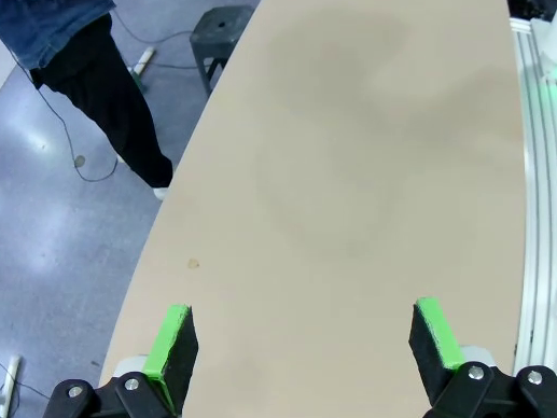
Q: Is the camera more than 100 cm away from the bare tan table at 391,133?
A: no
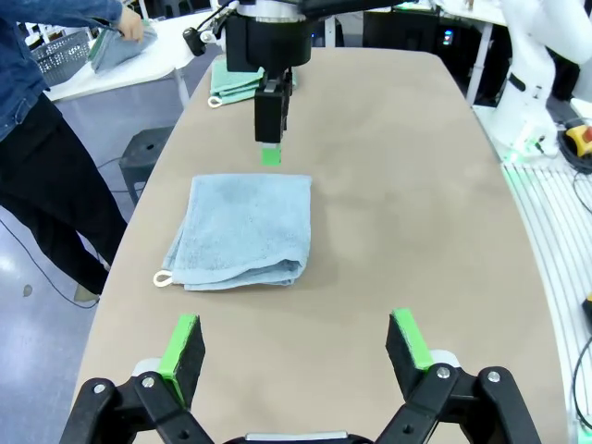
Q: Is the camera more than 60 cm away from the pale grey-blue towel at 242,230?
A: no
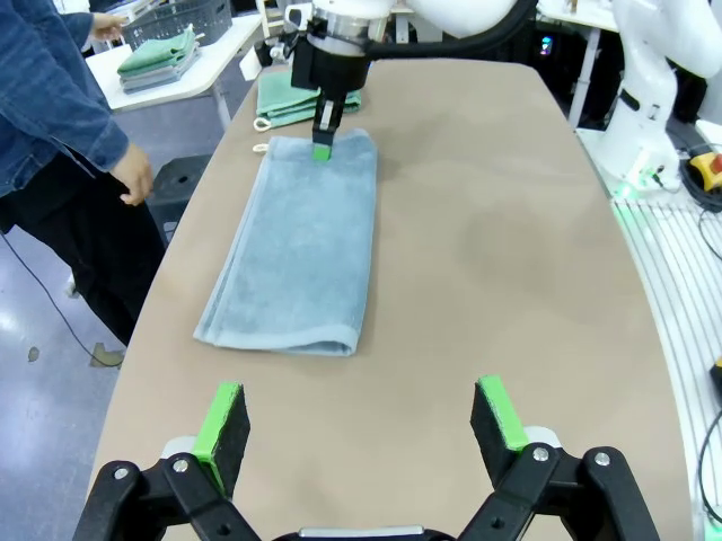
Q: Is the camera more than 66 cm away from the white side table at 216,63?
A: yes
